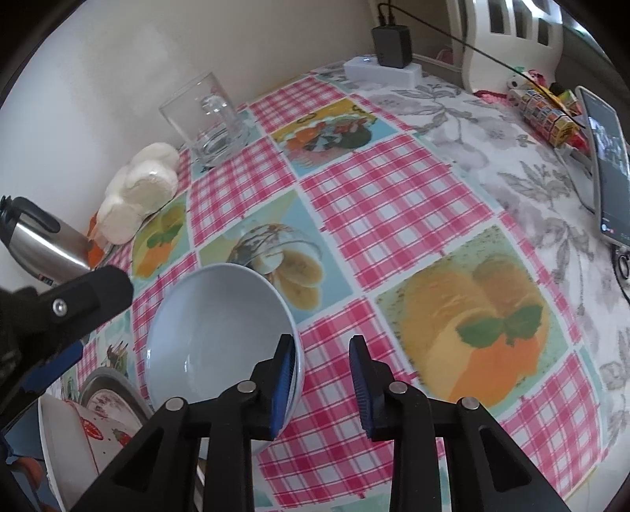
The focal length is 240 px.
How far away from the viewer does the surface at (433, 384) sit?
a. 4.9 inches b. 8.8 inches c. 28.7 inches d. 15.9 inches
a. 4.9 inches
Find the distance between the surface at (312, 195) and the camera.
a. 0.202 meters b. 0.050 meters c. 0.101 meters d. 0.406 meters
a. 0.202 meters
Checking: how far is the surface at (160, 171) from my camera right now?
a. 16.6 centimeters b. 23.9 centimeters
b. 23.9 centimeters
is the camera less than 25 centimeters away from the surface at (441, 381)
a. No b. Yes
b. Yes
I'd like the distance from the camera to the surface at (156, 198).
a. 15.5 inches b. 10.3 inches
b. 10.3 inches
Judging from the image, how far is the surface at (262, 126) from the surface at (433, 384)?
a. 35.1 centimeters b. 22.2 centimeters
a. 35.1 centimeters
